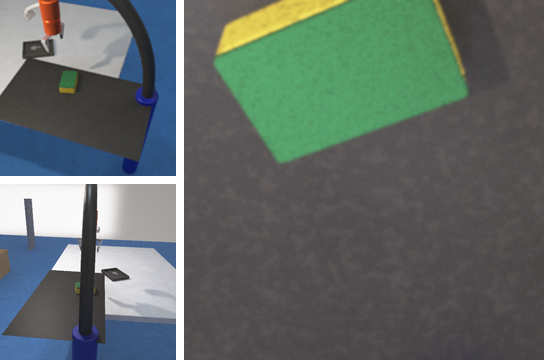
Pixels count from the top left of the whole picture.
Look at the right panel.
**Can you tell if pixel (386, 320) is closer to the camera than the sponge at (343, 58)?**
no

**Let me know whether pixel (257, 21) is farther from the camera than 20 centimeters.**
yes

